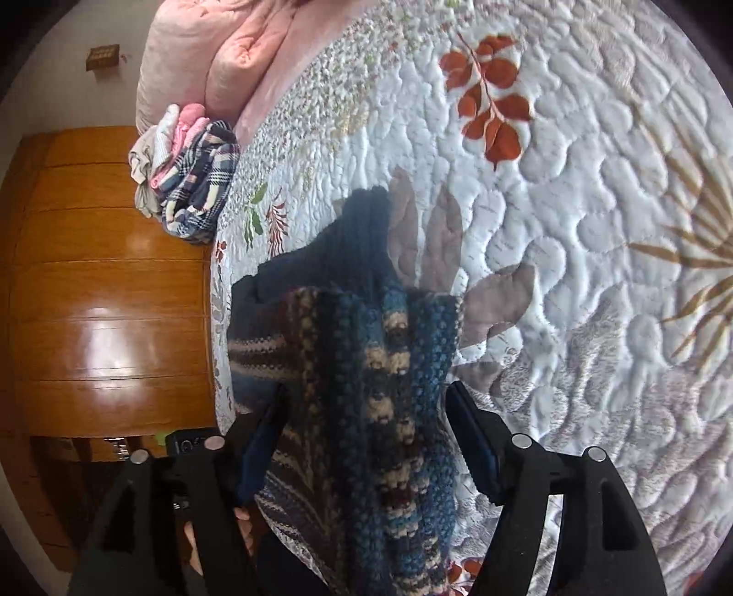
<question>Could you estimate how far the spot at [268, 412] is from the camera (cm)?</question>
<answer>9.4 cm.</answer>
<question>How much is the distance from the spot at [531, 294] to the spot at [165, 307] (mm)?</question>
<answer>1977 mm.</answer>
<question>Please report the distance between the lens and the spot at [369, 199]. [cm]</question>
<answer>17.4 cm.</answer>
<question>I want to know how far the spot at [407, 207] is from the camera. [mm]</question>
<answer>161 mm.</answer>
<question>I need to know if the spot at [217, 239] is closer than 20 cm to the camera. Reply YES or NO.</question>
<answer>NO.</answer>
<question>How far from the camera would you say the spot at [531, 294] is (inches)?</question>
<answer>4.2 in.</answer>
